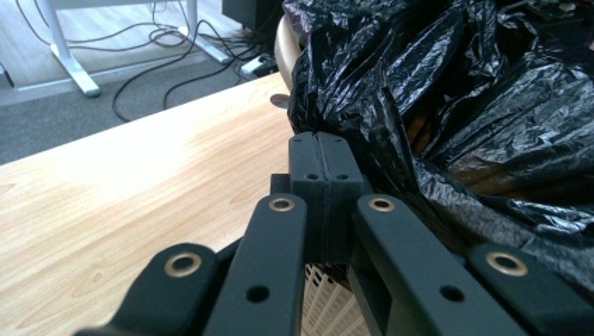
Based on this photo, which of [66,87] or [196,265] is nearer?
[196,265]

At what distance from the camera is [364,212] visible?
7.6cm

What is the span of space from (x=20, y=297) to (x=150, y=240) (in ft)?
0.37

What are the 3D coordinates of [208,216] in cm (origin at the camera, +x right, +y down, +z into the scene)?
(-10.7, 5.8, 36.4)

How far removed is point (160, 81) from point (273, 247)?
1.79 m

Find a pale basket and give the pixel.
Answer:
(285, 42)

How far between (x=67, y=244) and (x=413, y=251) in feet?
1.19

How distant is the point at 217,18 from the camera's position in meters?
2.20

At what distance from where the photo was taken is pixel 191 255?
63mm

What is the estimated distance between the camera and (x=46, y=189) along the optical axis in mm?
349

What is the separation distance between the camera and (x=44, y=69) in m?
1.50

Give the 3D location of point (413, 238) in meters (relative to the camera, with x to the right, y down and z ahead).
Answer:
(0.025, 0.015, 0.065)

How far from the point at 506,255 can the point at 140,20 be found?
2.53 metres

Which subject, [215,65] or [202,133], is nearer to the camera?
[202,133]

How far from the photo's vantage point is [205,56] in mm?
1900

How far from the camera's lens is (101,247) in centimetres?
31.4

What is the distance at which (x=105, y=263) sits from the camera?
30.3 cm

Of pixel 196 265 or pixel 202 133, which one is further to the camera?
pixel 202 133
